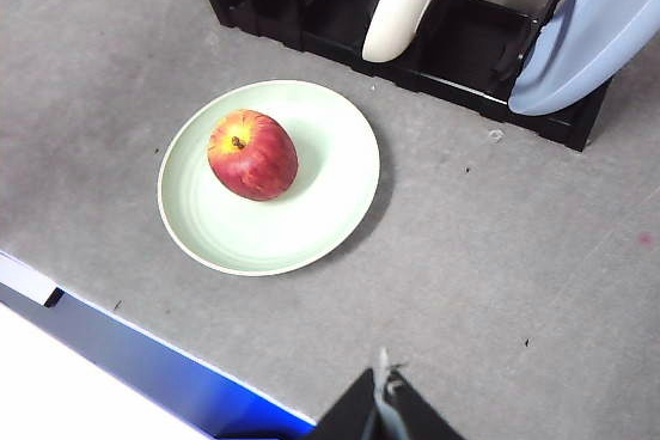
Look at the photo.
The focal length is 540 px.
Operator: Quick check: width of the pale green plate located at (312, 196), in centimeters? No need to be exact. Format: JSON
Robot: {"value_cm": 20}
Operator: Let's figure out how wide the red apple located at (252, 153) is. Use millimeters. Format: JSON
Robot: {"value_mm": 77}
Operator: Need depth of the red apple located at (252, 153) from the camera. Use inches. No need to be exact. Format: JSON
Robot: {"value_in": 17}
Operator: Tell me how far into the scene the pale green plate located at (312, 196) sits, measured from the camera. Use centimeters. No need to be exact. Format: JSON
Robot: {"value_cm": 49}
